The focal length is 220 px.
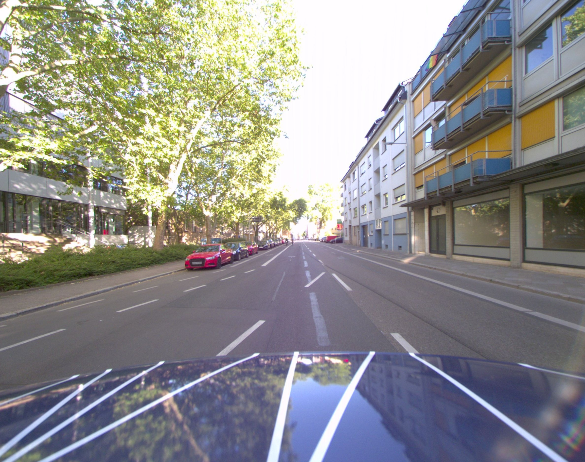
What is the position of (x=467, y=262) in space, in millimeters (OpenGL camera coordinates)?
(9209, -1656, -11497)

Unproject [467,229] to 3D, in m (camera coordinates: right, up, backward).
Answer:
(10.00, 0.07, -12.55)

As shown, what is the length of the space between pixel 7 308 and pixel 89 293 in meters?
1.73

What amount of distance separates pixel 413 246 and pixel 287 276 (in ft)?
39.2

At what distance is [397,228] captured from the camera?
65.5 ft

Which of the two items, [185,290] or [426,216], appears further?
[426,216]

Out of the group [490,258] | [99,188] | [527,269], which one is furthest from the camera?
[99,188]

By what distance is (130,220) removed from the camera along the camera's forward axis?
4221 centimetres

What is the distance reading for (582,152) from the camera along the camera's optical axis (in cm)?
603

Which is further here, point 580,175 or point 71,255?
point 71,255

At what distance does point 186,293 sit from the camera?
7.39 m

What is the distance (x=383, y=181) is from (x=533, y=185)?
1508 cm

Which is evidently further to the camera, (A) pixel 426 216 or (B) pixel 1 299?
(A) pixel 426 216

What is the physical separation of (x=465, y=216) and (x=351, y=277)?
28.2ft

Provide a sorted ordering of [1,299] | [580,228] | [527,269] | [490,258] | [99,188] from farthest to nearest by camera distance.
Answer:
[99,188]
[580,228]
[490,258]
[527,269]
[1,299]

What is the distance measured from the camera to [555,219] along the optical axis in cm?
1240

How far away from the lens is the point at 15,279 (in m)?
7.22

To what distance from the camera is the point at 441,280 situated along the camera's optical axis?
836 centimetres

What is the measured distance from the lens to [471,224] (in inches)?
495

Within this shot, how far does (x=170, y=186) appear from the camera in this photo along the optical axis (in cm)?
1536

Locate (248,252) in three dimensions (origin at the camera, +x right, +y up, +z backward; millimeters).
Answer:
(-3850, -1953, -19942)

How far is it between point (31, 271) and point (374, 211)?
2636cm

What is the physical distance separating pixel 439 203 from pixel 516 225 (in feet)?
17.0
